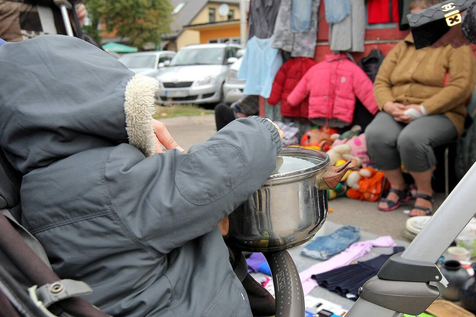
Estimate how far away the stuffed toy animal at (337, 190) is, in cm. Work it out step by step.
Edges: (327, 193), (346, 187)
True size ≈ 19.4 cm
Apparent size = √((346 - 327)² + (193 - 187)²) = 20 px
Focal length ≈ 430 px
Distance = focal length × true size / apparent size = 430 × 19.4 / 20 = 417.1 cm
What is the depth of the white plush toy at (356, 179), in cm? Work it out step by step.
Edges: (348, 186), (367, 167)
True size ≈ 25.9 cm
Apparent size = √((367 - 348)² + (186 - 167)²) = 27 px
Distance = focal length × true size / apparent size = 430 × 25.9 / 27 = 412.5 cm
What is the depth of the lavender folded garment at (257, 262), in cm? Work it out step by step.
Edges: (246, 258), (270, 275)
True size ≈ 19.3 cm
Apparent size = √((270 - 246)² + (275 - 258)²) = 29 px
Distance = focal length × true size / apparent size = 430 × 19.3 / 29 = 286.2 cm
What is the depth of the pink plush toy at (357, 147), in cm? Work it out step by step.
Edges: (356, 136), (362, 165)
True size ≈ 30.5 cm
Apparent size = √((362 - 356)² + (165 - 136)²) = 30 px
Distance = focal length × true size / apparent size = 430 × 30.5 / 30 = 437.2 cm
